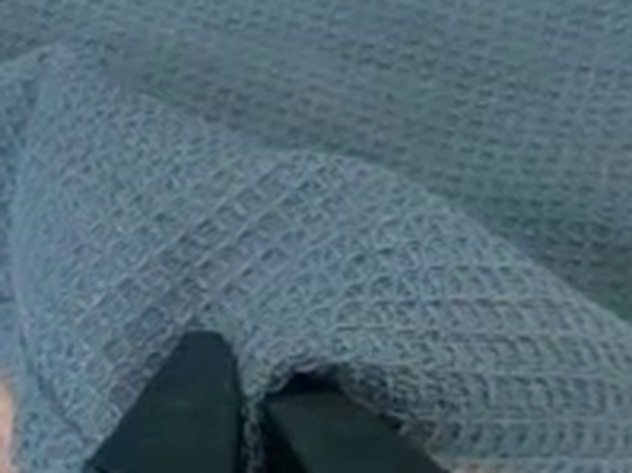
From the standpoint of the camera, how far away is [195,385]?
3.62 inches

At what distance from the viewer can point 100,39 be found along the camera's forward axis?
22.5 centimetres

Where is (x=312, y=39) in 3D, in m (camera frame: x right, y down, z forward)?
(-0.001, -0.043, 0.225)

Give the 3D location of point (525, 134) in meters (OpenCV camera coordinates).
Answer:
(0.040, -0.020, 0.214)

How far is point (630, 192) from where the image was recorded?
0.684ft

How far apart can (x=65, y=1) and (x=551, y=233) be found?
0.117m

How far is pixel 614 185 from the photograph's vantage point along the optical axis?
8.23 inches

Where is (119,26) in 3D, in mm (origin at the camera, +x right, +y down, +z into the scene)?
(-44, -47, 226)

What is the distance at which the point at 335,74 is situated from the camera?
221 millimetres

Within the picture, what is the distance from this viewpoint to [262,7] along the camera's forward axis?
0.228m

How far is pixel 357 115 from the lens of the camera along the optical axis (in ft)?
0.712

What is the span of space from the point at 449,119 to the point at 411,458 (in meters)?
0.143

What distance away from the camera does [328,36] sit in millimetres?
225

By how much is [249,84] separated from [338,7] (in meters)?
0.026

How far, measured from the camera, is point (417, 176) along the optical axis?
21.1cm
